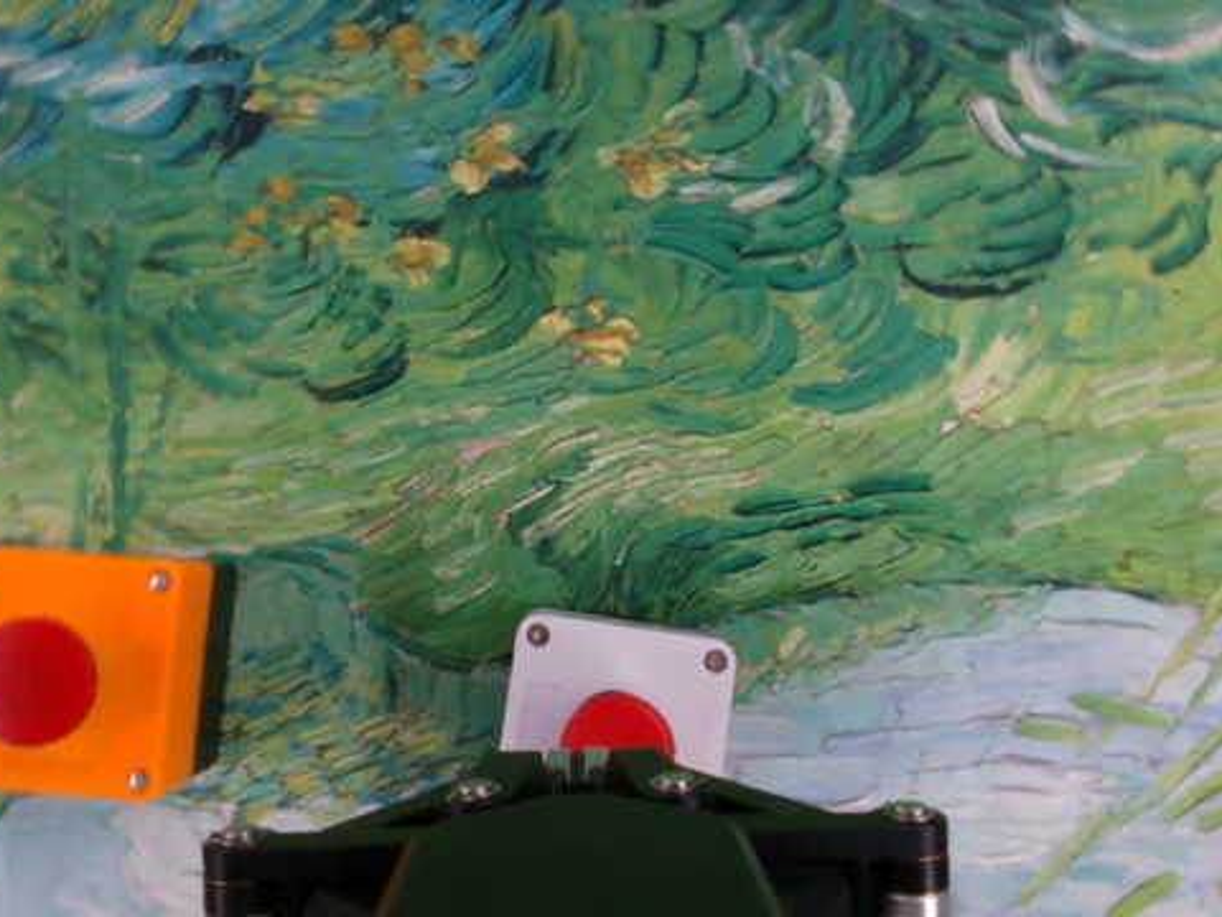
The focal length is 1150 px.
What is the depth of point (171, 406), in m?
0.44
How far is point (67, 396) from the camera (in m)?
0.44
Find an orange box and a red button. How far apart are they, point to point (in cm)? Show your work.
Orange box: pixel (75, 673), depth ≈ 35.4 cm
Red button: pixel (614, 696), depth ≈ 34.5 cm
Offset across the image ≈ 16.5 cm
Depth offset = 35.4 − 34.5 = 0.9 cm
Straight-line distance = √(offset across the image² + depth offset²) = √(16.5² + 0.9²) = 16.5 cm
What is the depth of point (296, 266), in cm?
44.6
